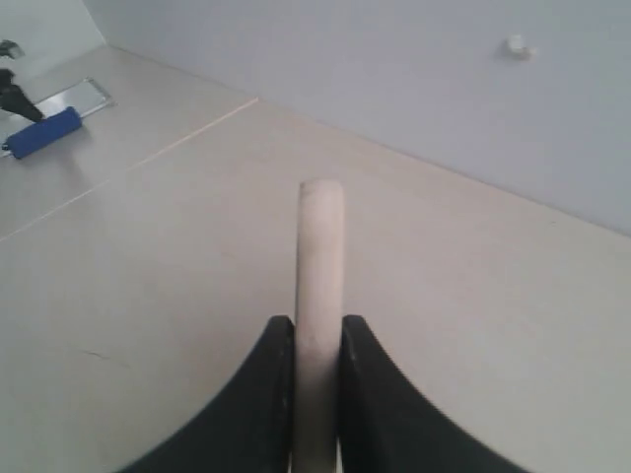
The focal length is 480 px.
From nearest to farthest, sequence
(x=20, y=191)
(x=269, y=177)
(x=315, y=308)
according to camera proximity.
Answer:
(x=315, y=308) < (x=269, y=177) < (x=20, y=191)

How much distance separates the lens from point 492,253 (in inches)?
14.43

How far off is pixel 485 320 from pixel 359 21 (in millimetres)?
300

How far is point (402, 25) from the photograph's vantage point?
0.415 m

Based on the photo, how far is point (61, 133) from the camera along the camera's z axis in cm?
103.1

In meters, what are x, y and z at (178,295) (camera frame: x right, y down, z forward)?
(-0.125, 0.072, 0.453)

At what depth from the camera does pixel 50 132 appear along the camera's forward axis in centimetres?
102.5

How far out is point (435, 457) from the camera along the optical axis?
0.211ft

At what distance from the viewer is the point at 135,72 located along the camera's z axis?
1298mm

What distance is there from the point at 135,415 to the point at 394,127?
1.172ft

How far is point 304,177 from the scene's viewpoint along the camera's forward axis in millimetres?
551

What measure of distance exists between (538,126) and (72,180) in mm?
703

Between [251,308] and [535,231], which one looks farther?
[251,308]

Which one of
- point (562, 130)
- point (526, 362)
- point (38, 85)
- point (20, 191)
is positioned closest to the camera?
point (526, 362)

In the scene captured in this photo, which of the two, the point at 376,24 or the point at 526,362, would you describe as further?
the point at 376,24

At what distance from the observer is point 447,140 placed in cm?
44.8

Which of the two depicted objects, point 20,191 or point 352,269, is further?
point 20,191

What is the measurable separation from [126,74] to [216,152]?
0.776m

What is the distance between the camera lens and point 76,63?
173.1 cm

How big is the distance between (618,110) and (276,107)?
53.2 cm

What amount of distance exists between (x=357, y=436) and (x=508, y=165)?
35.8 cm

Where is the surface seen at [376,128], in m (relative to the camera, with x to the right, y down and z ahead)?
(0.070, -0.101, 0.547)

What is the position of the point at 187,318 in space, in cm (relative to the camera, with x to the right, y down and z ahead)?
(-10.9, 8.7, 42.1)
